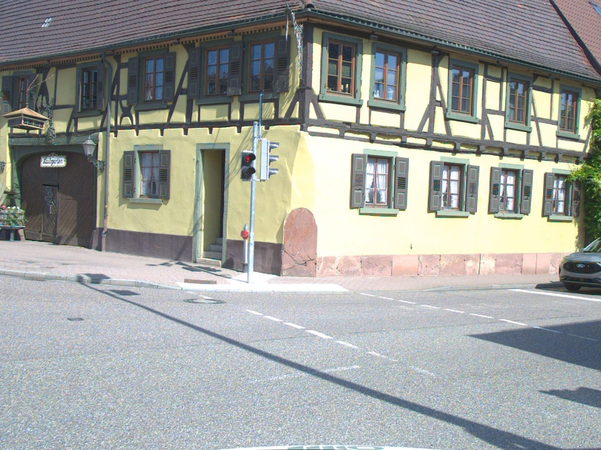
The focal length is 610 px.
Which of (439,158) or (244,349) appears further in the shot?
(439,158)

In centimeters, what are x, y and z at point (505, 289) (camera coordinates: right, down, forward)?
(560, 168, 1657)

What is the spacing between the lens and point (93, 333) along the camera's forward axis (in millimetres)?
7445

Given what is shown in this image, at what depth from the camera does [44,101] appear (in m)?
21.4

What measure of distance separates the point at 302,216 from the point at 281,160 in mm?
2154

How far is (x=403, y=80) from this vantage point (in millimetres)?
17001

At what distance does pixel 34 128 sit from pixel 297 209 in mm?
10541

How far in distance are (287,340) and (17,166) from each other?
1839 centimetres

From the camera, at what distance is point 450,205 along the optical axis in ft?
61.3

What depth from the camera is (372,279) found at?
629 inches

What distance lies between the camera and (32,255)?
1698cm

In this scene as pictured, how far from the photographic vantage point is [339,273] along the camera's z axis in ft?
52.7

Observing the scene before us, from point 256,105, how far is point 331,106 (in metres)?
2.53

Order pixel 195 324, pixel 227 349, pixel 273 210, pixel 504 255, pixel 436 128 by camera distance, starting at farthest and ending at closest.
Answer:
pixel 504 255
pixel 436 128
pixel 273 210
pixel 195 324
pixel 227 349

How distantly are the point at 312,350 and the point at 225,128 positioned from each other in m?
10.6

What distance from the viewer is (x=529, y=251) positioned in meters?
19.8

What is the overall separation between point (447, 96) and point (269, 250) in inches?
264

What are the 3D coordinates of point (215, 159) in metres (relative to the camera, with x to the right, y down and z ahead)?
(-2.54, -1.85, 18.08)

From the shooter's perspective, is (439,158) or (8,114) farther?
(8,114)

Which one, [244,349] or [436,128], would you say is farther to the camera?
[436,128]

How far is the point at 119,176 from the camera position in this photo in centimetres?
2122

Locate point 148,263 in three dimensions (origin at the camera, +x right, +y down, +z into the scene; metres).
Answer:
(-4.11, 0.99, 16.44)

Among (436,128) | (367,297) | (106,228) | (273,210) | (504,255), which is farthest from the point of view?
(106,228)
